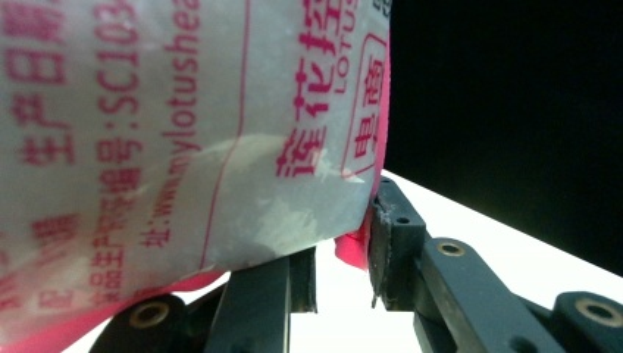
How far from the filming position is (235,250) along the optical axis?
6.3 cm

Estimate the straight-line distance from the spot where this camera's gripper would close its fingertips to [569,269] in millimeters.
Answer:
263

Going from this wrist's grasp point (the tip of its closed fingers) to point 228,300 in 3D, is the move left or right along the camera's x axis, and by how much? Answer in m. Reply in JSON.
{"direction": "left", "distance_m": 0.025}

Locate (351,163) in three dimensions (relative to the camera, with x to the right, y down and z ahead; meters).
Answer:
(0.009, -0.003, 0.072)

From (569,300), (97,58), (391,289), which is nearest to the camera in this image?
(97,58)

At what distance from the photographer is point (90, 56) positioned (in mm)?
37

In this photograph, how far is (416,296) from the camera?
0.08 meters

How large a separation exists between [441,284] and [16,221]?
6.9 centimetres

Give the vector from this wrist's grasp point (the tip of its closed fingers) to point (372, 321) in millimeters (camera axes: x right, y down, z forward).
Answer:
(27, 79, 76)

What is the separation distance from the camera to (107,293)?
5.4cm

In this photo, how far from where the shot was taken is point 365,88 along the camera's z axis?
0.07m

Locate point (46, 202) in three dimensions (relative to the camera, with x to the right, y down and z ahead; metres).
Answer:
(-0.035, 0.003, 0.042)

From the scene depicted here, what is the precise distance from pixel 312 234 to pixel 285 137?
26mm

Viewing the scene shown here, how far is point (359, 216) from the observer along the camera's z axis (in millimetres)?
82

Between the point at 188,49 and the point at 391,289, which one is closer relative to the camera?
the point at 188,49

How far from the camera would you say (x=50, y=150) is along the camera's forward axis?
1.55 inches

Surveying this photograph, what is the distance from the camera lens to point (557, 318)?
0.06 metres

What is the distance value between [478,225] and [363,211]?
0.864 feet

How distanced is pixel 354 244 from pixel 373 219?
0.040ft

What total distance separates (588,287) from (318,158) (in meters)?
0.29

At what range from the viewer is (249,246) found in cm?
6.4

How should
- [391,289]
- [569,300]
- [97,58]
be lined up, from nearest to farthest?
[97,58] → [569,300] → [391,289]

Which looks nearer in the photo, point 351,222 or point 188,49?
point 188,49

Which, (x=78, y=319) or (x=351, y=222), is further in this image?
(x=351, y=222)

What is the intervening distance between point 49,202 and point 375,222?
6.7 centimetres

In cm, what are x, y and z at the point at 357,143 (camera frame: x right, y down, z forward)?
(1.0, -0.7, 7.1)

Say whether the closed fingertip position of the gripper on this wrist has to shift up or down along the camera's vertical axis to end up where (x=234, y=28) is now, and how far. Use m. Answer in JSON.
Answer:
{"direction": "up", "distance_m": 0.028}
